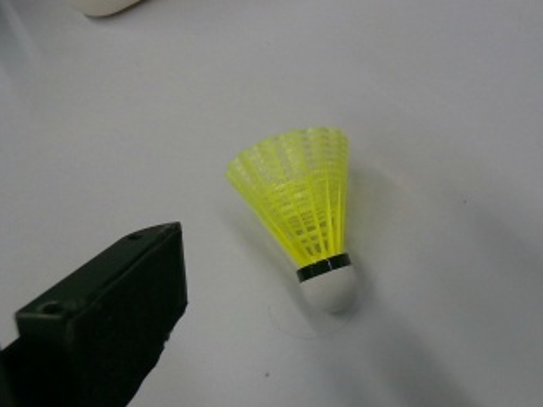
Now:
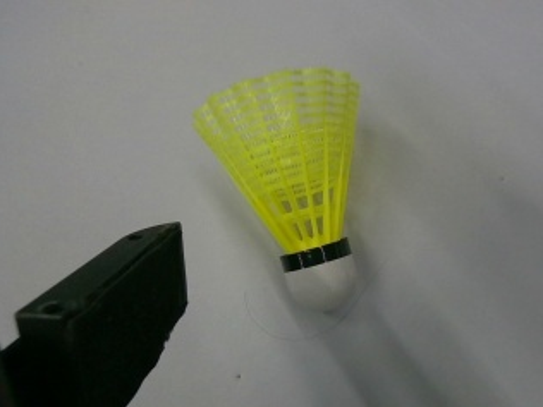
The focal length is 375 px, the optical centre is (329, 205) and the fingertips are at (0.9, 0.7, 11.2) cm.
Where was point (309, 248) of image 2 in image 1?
[318, 260]
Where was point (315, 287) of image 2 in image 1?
[324, 290]
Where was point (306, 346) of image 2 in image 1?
[321, 343]
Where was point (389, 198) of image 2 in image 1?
[378, 223]
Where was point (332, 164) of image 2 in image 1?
[332, 195]
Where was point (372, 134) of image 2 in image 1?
[360, 176]
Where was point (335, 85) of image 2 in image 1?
[330, 138]
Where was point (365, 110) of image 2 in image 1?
[353, 157]
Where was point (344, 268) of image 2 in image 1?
[347, 275]
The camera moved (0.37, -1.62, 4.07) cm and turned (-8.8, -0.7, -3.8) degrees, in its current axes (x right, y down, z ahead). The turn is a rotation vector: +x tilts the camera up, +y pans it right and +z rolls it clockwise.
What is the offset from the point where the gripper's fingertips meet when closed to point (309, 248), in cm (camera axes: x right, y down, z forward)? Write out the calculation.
Same point in image 1: (318, 260)
Lens distortion: small
Without the rotation = (318, 260) rotated by (8.8, 0.7, 3.8) degrees = (321, 201)
Parallax in y = 201 − 248 = -47 px
Pixels from centre = 201 − 205 = -4 px
Depth = (focal length × move down − pixels from centre × move ahead) ÷ parallax = (375 × (-1.62) − (-4) × 4.07) ÷ (-47) = (-607.5 − (-16.28)) ÷ (-47) = -591.22 ÷ (-47) = 12.6 cm
Right of the camera = (x − centre x) × depth ÷ focal length = (309 − 329) × 12.6 ÷ 375 = -0.7 cm
Down from the camera = (y − centre y) × depth ÷ focal length = (248 − 205) × 12.6 ÷ 375 = 1.4 cm
From the fingertips = (right, down, depth) − fingertips = (-0.7, 1.4, 12.6) − (0.9, 0.7, 11.2) = (-1.6, 0.7, 1.4) cm
Would closing now pinch that exact spot? maybe
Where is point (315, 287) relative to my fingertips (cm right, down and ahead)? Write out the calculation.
Same point in image 1: (324, 290)
Lens distortion: small
Without the rotation = (324, 290) rotated by (8.8, 0.7, 3.8) degrees = (325, 231)
Parallax in y = 231 − 287 = -56 px
Pixels from centre = 231 − 205 = 26 px
Depth = (focal length × move down − pixels from centre × move ahead) ÷ parallax = (375 × (-1.62) − 26 × 4.07) ÷ (-56) = (-607.5 − 105.82) ÷ (-56) = -713.32 ÷ (-56) = 12.7 cm
Right of the camera = (x − centre x) × depth ÷ focal length = (315 − 329) × 12.7 ÷ 375 = -0.5 cm
Down from the camera = (y − centre y) × depth ÷ focal length = (287 − 205) × 12.7 ÷ 375 = 2.8 cm
From the fingertips = (right, down, depth) − fingertips = (-0.5, 2.8, 12.7) − (0.9, 0.7, 11.2) = (-1.4, 2.1, 1.5) cm
Would closing now pinch that exact spot? no
